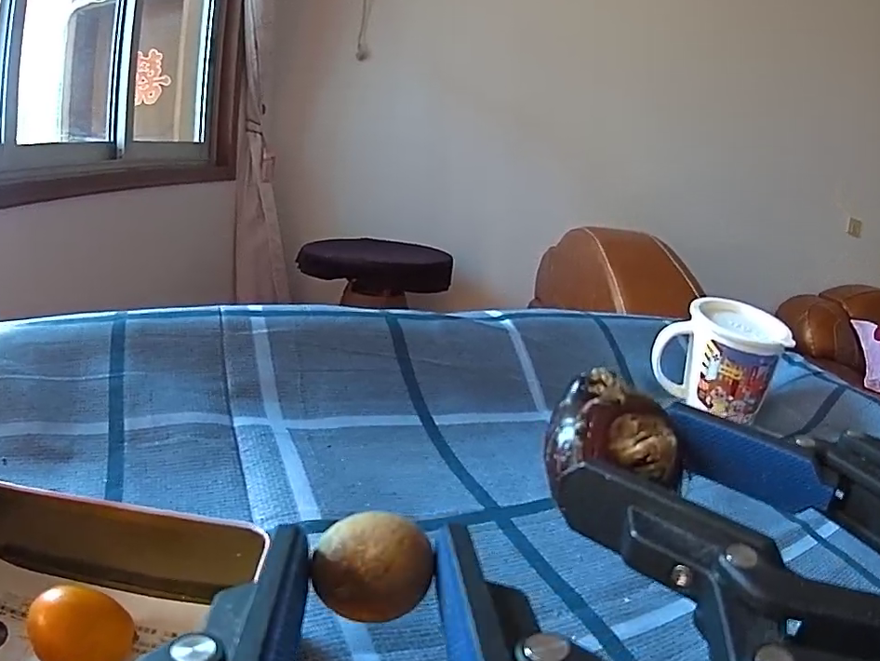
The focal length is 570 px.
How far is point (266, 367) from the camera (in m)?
0.393
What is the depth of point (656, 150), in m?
2.090
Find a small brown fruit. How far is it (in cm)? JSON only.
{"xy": [373, 566], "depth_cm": 11.4}
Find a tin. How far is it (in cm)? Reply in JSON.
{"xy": [108, 510], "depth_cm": 21.1}
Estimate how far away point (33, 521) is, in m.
0.217
